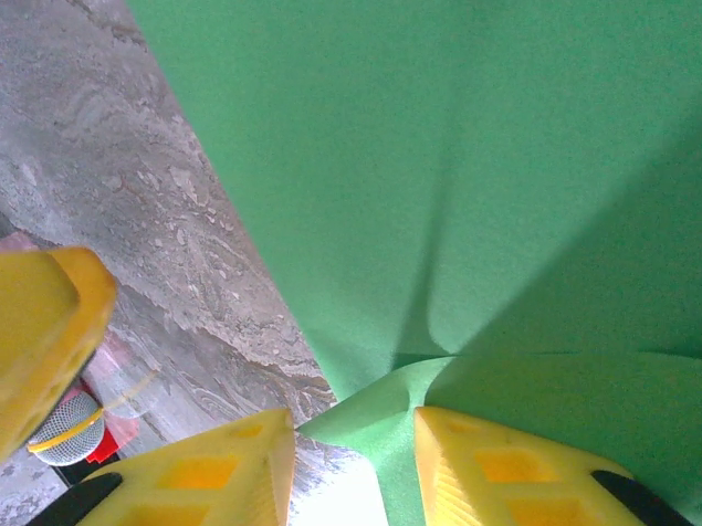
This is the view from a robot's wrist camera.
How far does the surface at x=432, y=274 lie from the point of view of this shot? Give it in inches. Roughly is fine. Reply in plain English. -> The surface at x=432, y=274 has a depth from the camera of 3 inches.
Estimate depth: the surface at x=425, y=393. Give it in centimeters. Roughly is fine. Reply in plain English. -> From where the picture was taken, the surface at x=425, y=393 is about 9 centimeters away.
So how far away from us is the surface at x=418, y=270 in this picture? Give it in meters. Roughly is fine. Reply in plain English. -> The surface at x=418, y=270 sits 0.07 meters from the camera.
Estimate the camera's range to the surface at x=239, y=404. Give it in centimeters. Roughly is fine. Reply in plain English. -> Relative to the camera, the surface at x=239, y=404 sits at a depth of 16 centimeters.
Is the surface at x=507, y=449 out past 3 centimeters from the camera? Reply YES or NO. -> YES
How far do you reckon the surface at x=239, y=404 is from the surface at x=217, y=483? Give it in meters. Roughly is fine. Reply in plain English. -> Between the surface at x=239, y=404 and the surface at x=217, y=483, the distance is 0.09 meters.
